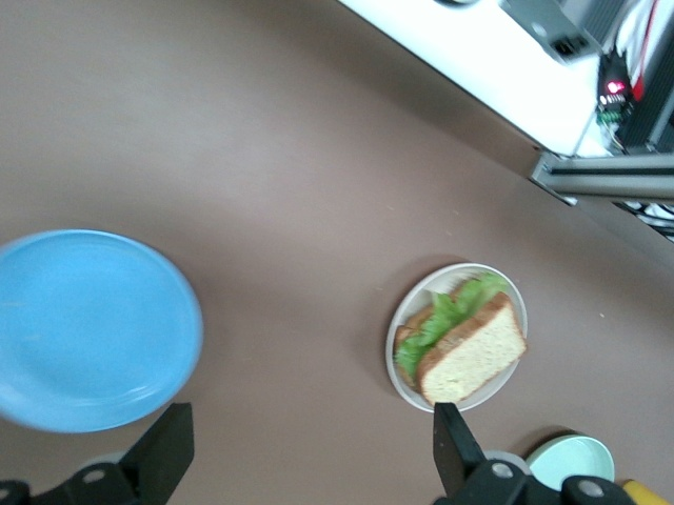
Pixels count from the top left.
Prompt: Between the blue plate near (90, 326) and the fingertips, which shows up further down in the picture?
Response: The fingertips

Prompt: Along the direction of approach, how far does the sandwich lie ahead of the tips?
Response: 292 millimeters

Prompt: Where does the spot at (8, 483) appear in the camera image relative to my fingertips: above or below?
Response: Below

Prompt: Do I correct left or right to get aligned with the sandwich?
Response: Right

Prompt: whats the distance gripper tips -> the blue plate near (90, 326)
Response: 331 millimeters

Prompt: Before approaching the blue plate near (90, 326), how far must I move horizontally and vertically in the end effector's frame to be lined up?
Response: Left 236 millimeters / down 27 millimeters

